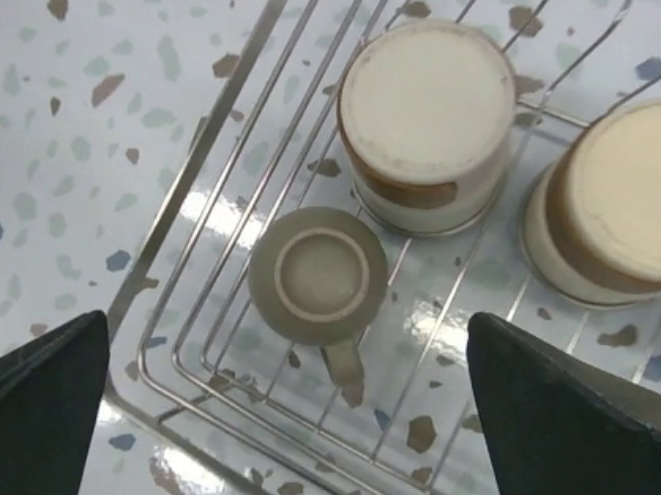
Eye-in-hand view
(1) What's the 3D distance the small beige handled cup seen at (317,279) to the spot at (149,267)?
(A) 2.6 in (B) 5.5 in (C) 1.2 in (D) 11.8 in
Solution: (B) 5.5 in
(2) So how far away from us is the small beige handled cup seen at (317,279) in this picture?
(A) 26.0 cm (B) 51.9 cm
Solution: (A) 26.0 cm
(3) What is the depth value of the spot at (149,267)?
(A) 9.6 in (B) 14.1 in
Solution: (B) 14.1 in
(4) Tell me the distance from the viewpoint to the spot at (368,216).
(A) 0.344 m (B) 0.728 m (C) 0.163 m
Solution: (A) 0.344 m
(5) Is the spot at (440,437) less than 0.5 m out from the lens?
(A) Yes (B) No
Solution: (A) Yes
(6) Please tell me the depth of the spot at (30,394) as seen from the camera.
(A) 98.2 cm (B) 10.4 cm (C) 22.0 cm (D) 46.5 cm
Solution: (B) 10.4 cm
